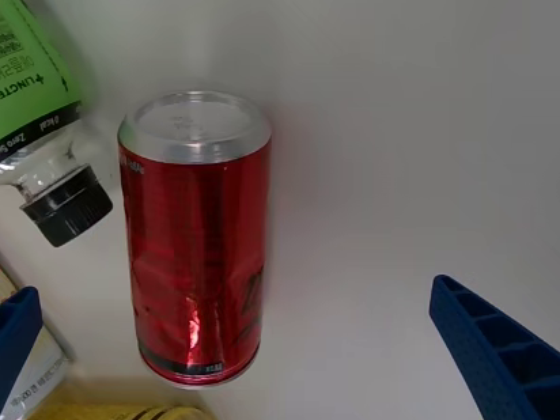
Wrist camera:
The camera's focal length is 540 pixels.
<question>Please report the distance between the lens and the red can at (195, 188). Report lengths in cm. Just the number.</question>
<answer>16.2</answer>
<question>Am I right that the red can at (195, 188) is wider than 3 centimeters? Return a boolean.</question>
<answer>True</answer>
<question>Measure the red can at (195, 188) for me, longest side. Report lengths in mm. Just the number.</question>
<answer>108</answer>
